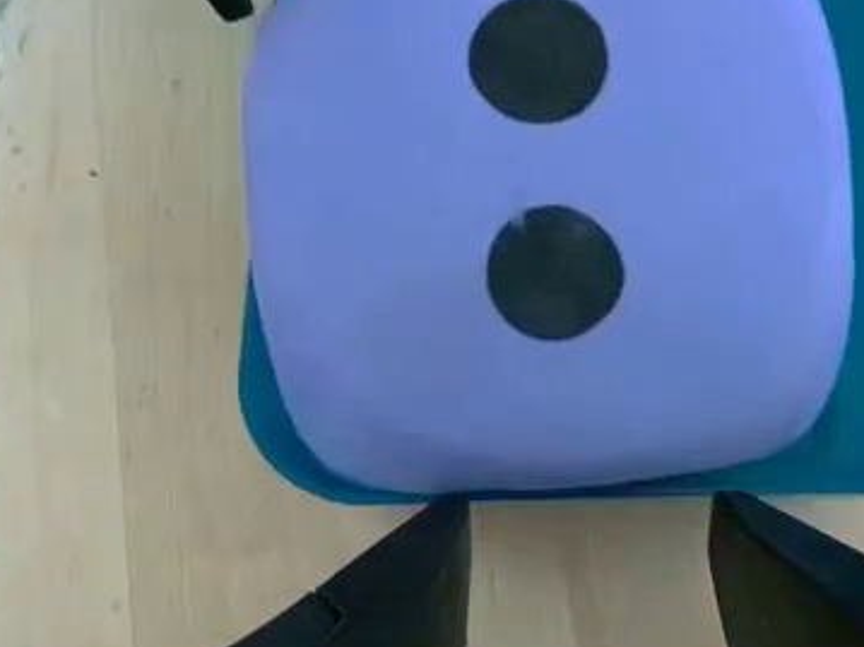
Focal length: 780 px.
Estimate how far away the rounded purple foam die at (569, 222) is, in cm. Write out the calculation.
Real size ≈ 7.2 cm
Edges: (249, 222), (850, 222)
Apparent size = 850 - 249 = 601 px
Distance = focal length * real size / apparent size = 780 * 7.2 / 601 = 9.3 cm
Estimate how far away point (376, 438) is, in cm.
9.5
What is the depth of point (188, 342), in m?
0.182
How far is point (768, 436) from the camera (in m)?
0.098
